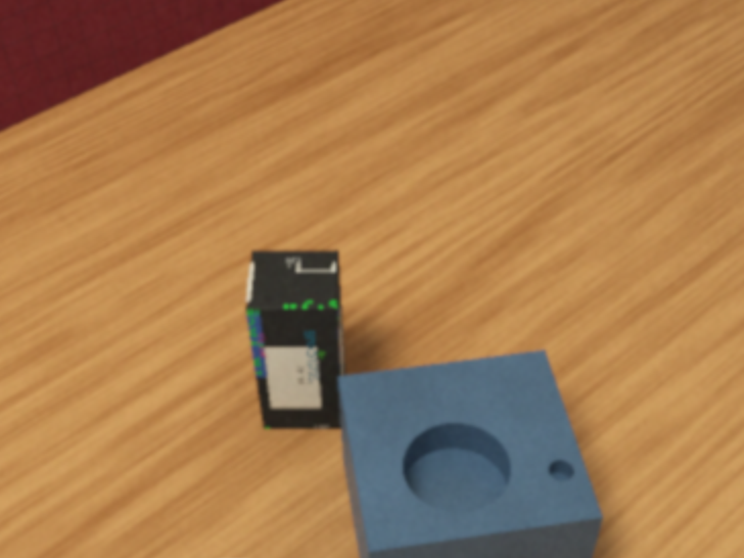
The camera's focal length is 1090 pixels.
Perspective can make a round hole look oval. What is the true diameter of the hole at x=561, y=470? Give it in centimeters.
1.0 centimeters
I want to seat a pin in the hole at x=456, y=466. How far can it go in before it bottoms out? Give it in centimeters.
1.8 centimeters
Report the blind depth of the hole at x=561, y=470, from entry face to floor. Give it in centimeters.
0.9 centimeters
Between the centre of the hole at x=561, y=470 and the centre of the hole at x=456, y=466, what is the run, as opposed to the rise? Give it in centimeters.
4.2 centimeters
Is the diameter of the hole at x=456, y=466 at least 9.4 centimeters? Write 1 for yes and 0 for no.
0
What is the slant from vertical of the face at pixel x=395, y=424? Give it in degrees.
90 degrees
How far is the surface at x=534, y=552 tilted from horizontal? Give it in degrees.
90 degrees
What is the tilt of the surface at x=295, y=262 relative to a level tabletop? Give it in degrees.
0 degrees
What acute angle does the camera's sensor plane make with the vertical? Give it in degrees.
45 degrees
